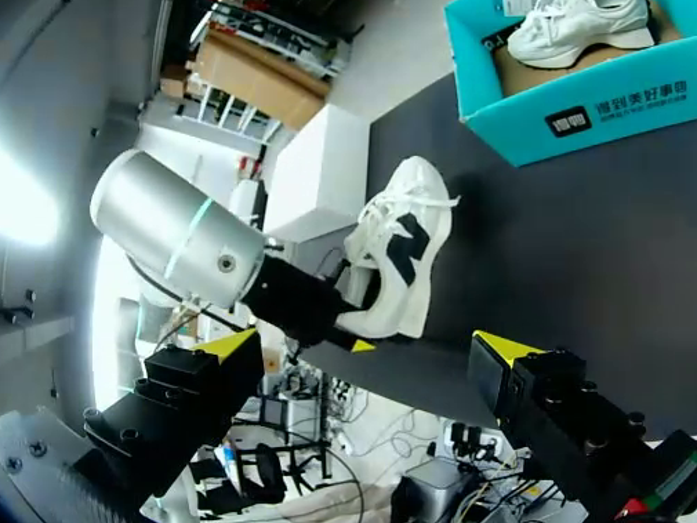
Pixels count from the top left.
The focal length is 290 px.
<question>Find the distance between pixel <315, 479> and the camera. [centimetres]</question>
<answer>~196.6 centimetres</answer>
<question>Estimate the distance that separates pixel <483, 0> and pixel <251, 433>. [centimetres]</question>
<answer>~289.9 centimetres</answer>
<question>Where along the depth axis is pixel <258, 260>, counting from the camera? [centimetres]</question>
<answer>~28.4 centimetres</answer>
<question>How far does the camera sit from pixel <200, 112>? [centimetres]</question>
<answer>~396.0 centimetres</answer>
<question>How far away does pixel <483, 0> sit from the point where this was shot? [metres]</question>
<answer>~0.310 metres</answer>
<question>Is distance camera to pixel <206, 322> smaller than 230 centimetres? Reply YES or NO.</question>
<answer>NO</answer>
